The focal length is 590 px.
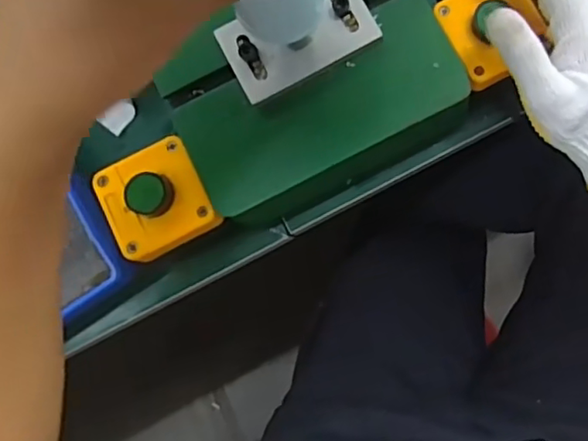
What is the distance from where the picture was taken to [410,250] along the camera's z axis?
0.575 metres

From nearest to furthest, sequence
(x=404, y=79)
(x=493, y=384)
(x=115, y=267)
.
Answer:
1. (x=404, y=79)
2. (x=115, y=267)
3. (x=493, y=384)

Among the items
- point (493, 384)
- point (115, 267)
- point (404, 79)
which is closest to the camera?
point (404, 79)

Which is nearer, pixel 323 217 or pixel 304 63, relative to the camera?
pixel 304 63

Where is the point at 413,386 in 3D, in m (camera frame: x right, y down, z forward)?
(0.113, 0.154, 0.544)

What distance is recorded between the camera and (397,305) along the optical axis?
0.570 meters

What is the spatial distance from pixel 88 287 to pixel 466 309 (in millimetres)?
345

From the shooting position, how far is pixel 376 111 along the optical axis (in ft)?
1.278

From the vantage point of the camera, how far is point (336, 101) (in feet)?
1.294

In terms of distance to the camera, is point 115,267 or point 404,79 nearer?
point 404,79

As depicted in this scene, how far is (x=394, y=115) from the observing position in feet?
1.266

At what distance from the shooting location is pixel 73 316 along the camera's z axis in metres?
0.443

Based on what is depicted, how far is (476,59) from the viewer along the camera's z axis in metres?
0.385

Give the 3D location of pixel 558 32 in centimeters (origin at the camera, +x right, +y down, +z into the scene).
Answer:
(17.1, -12.1, 34.7)

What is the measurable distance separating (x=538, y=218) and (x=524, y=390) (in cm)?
15.7

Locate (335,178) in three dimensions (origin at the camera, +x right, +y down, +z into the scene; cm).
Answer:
(3.4, -3.3, 45.3)

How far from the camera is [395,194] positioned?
572 mm

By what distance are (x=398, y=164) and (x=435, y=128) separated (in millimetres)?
40

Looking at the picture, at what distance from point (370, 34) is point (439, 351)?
1.053 feet

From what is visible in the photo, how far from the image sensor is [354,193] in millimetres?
457

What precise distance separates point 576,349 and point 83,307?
38.7 centimetres

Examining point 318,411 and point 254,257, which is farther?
point 318,411

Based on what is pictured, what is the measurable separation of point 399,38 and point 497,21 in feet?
0.229
